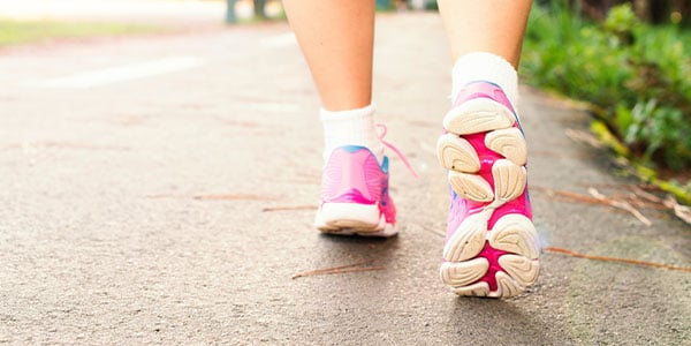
**Question:** Could you tell me the width of the white ankle sock at pixel (485, 73) in m? Return JSON.
**Answer:** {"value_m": 0.07}

**Question:** What does the running shoe at pixel (487, 197) measure across in m? Return JSON.
**Answer:** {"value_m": 0.08}

**Question:** From where the camera stands, is the running shoe at pixel (487, 197) or the shoelace at pixel (395, 149) closer? Return JSON.
**Answer:** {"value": "running shoe"}

